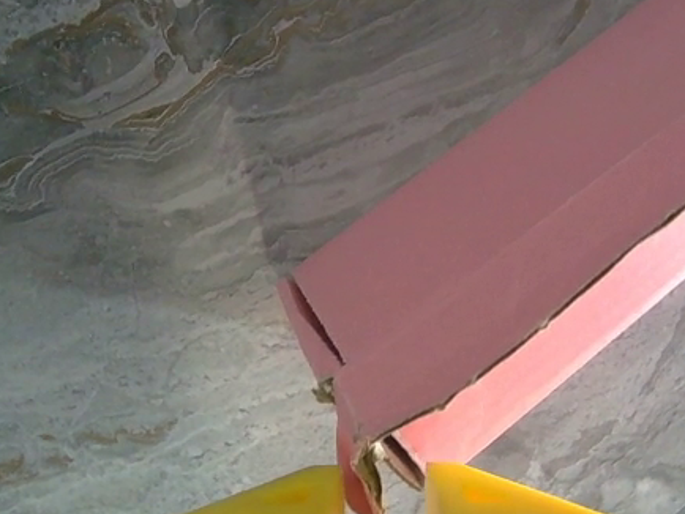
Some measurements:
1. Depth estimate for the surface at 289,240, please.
Maybe 23.5 cm.
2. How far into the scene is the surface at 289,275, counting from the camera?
The surface at 289,275 sits about 23.1 cm away.
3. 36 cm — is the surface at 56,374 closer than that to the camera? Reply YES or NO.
YES
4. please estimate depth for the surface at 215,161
I'd estimate 23.0 cm.
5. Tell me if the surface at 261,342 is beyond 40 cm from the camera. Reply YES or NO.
NO
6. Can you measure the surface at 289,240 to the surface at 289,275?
They're about 1.3 cm apart.
